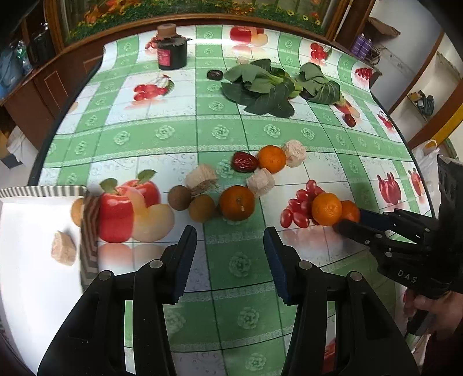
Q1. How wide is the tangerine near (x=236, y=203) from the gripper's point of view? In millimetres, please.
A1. ~31 mm

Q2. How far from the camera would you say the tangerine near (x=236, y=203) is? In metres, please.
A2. ~0.144 m

